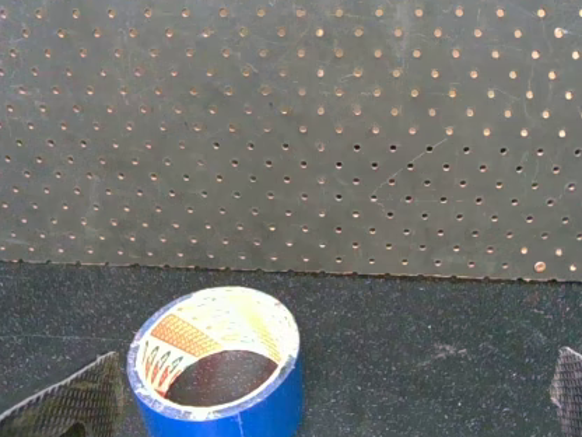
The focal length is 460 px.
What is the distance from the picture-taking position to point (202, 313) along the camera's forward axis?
0.283 m

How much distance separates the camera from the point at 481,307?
321 mm

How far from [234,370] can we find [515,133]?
24.5 centimetres

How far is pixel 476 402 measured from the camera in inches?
10.04

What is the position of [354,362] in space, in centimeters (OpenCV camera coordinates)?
(4.1, 9.1, 29.0)

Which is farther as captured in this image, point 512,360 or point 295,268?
point 295,268

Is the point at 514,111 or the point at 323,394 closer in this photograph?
the point at 323,394

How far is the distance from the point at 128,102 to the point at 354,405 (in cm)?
26.0

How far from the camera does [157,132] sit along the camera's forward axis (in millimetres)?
350

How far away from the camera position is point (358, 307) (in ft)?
1.093

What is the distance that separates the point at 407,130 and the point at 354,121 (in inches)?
1.50

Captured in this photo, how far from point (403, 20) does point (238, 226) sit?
0.193 meters

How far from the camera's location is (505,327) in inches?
11.94

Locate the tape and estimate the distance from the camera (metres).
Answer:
[230, 415], 0.211 metres

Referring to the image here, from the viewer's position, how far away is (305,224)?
0.357 meters

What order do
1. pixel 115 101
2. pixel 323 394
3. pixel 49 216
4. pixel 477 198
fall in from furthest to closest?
pixel 49 216, pixel 115 101, pixel 477 198, pixel 323 394

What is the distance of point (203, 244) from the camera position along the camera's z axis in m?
0.380

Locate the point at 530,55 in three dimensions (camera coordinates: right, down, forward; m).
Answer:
(0.156, -0.106, 0.282)
